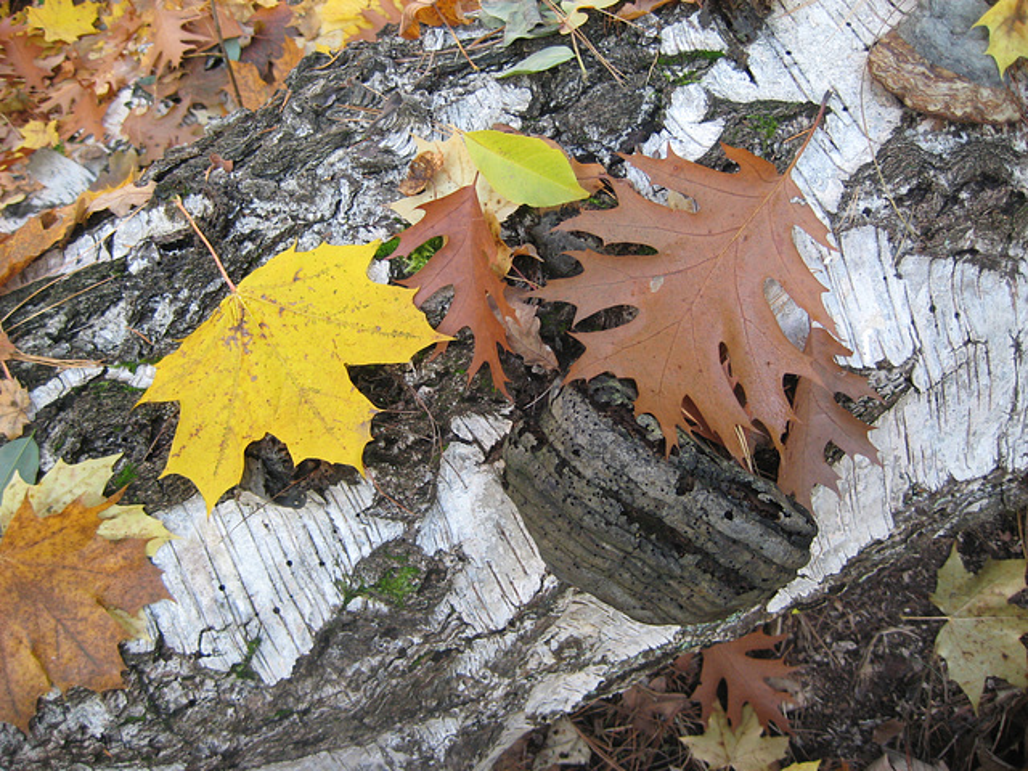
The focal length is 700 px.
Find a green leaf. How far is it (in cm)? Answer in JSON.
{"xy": [524, 167], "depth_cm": 29.4}
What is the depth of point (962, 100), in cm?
32.2
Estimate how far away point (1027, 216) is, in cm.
33.6
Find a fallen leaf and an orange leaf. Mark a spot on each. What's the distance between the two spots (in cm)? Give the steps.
Fallen leaf: at (699, 294), depth ~ 29.3 cm
Orange leaf: at (463, 275), depth ~ 30.3 cm
Offset in the image plane ~ 10.0 cm
Depth offset = 30.3 - 29.3 = 1.0 cm
Straight-line distance = sqrt(offset in the image plane**2 + depth offset**2) = sqrt(10.0**2 + 1.0**2) = 10.0 cm
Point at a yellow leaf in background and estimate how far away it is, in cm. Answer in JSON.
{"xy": [285, 365], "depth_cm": 29.5}
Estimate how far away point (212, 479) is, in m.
0.295
